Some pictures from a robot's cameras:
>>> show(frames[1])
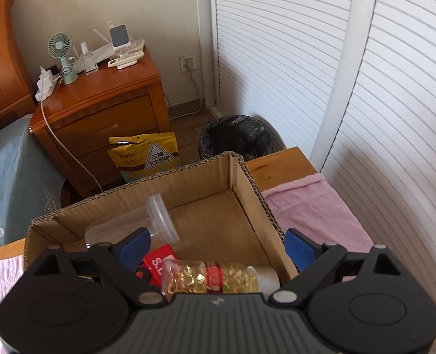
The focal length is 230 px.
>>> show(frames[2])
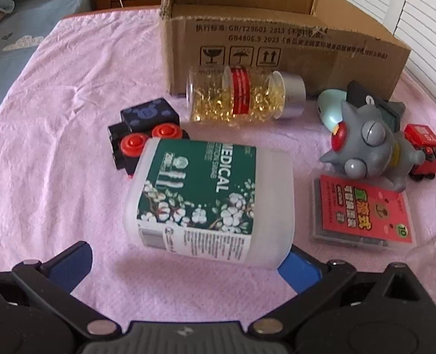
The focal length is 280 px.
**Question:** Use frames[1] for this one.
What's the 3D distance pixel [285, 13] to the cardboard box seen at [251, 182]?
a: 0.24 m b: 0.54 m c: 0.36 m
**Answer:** b

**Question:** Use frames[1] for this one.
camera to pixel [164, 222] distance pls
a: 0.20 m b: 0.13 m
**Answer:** a

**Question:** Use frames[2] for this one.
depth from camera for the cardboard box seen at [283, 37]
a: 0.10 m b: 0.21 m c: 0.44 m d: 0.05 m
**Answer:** b

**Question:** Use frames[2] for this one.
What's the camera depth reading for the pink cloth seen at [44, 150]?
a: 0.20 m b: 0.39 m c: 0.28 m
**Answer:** a

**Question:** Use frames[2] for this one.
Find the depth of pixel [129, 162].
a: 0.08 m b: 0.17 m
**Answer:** b

